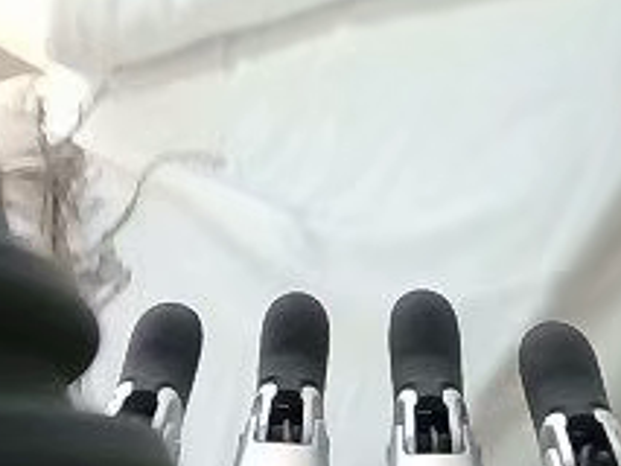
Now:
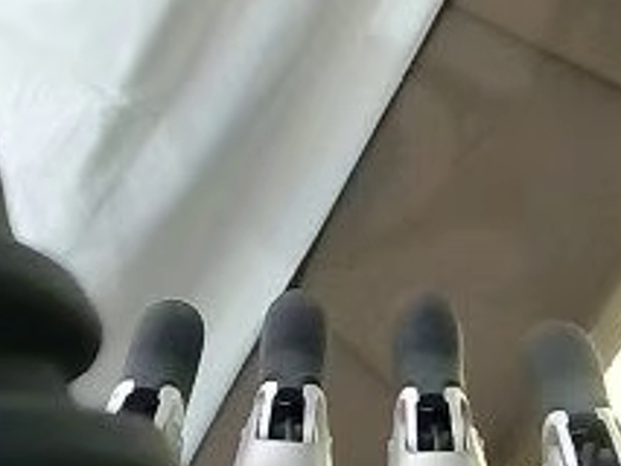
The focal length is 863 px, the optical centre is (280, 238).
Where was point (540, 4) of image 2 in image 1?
out of view
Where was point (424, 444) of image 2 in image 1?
on the gripper
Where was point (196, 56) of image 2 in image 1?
hidden
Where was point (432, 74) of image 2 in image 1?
out of view
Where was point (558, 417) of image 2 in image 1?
on the gripper
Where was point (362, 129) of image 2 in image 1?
out of view
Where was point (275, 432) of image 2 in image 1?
on the gripper
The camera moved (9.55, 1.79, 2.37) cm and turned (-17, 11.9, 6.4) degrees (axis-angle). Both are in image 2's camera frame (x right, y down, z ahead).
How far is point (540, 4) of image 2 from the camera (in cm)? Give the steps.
Same point in image 1: out of view, so can't triangulate
Estimated depth ~ 49.7 cm
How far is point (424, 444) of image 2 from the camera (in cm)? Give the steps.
Same point in image 1: it moves with the camera, so can't triangulate
Estimated depth ~ 15.4 cm
